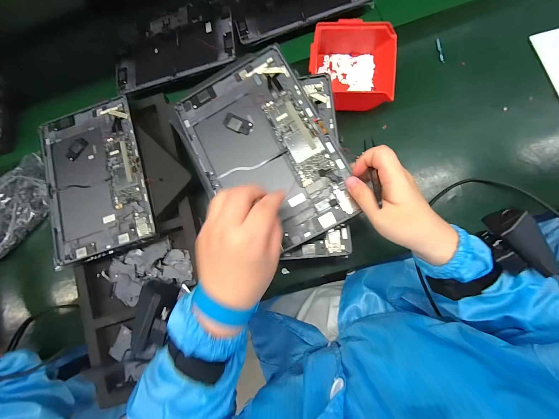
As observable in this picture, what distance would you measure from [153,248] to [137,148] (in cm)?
16.8

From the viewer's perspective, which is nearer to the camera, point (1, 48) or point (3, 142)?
point (3, 142)

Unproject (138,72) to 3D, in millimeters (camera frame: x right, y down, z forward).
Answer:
(-278, -269, 482)

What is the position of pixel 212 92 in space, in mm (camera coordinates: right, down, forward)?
(-95, -166, 346)

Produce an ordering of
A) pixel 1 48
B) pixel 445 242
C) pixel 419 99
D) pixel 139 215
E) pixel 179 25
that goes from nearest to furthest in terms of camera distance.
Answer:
pixel 445 242, pixel 139 215, pixel 419 99, pixel 179 25, pixel 1 48

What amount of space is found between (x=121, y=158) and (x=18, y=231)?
26.9 centimetres

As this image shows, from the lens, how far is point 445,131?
1.356 feet

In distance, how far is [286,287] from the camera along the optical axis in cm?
54.5

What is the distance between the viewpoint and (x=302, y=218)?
11.86 inches

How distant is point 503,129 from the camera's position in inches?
15.71

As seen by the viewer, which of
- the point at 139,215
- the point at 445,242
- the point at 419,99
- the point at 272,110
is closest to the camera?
the point at 445,242

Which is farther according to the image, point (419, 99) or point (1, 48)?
point (1, 48)

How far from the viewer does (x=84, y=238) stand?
38.3 cm

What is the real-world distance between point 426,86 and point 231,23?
1.194ft

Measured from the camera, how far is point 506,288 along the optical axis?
23.6cm

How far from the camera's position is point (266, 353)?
0.53 metres

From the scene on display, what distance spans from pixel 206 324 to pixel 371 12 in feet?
1.93

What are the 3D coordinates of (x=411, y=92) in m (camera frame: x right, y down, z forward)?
(0.229, -0.204, 0.425)

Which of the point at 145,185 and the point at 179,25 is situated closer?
the point at 145,185

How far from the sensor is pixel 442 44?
432 millimetres

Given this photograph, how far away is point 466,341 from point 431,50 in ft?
1.51

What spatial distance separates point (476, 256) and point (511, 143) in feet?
0.97

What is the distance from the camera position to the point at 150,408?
23.2 centimetres
